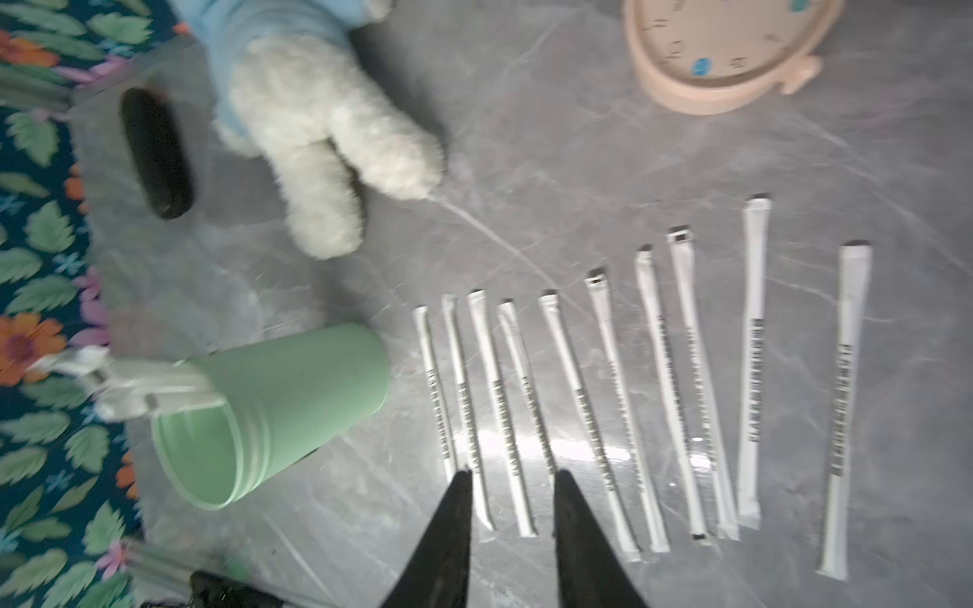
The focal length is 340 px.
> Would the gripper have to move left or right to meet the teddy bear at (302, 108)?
left
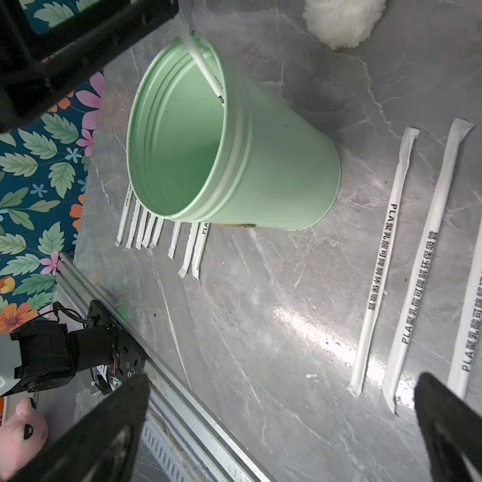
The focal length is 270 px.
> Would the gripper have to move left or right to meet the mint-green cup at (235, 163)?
left
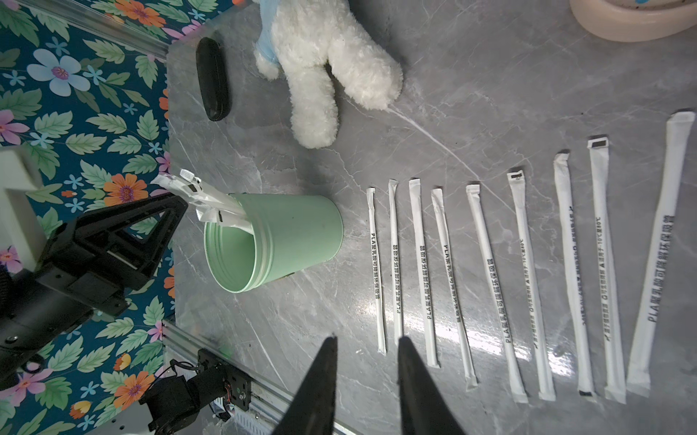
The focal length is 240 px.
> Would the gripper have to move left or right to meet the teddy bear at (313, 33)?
left
